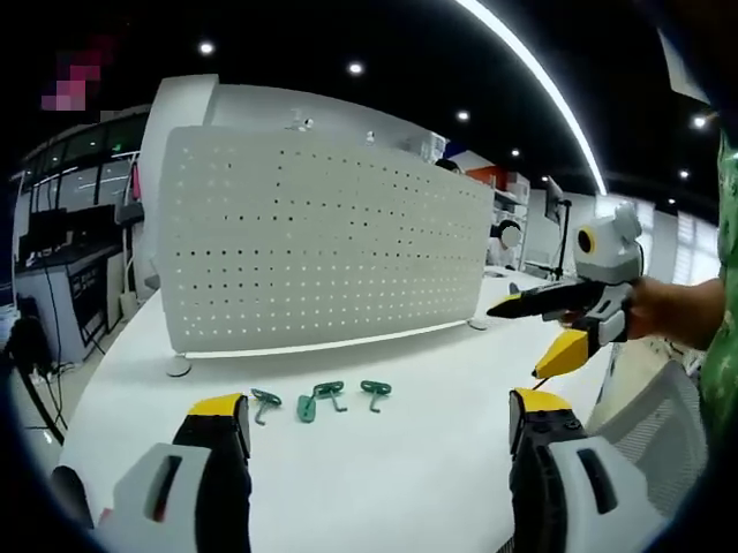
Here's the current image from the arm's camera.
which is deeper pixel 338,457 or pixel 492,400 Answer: It's pixel 492,400.
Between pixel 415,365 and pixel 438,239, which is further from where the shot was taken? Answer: Pixel 438,239 is farther.
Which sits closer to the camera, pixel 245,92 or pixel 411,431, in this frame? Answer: Pixel 411,431, by the look of it.
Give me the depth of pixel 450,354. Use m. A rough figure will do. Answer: Somewhere near 0.46 m.
